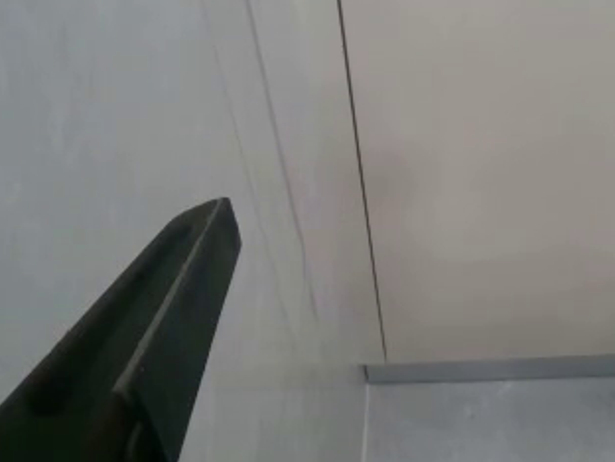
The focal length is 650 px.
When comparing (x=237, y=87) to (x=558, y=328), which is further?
(x=558, y=328)

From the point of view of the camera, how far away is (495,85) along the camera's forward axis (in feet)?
1.635

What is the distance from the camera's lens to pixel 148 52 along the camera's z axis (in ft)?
0.870

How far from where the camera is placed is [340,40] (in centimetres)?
48.3

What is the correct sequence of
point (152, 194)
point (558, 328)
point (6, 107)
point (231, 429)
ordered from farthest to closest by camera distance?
point (558, 328), point (231, 429), point (152, 194), point (6, 107)

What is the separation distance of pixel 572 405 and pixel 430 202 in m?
0.410

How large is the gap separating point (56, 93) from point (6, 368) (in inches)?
3.19

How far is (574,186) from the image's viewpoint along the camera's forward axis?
55.9 cm

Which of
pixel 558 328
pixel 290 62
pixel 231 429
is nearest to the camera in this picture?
pixel 231 429

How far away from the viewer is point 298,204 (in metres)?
0.485

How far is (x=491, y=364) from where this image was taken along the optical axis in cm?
82.8

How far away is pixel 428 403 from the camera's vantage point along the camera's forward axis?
2.747 feet

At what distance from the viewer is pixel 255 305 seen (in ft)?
1.286

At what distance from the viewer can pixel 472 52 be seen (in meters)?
0.481

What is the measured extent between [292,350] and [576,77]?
0.307 meters

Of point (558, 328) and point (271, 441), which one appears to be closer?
point (271, 441)

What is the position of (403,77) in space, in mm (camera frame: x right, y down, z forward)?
(76, -120, 500)

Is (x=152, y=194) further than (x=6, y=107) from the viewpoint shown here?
Yes

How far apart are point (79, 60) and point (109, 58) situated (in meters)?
0.017

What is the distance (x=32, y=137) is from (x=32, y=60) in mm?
22

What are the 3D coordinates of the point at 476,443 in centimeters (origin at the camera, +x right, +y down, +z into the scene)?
(21.4, 27.0, 78.5)

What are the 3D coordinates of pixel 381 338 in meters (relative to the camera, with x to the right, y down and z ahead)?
(0.085, 0.121, 0.719)

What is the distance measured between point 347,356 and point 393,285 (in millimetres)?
113
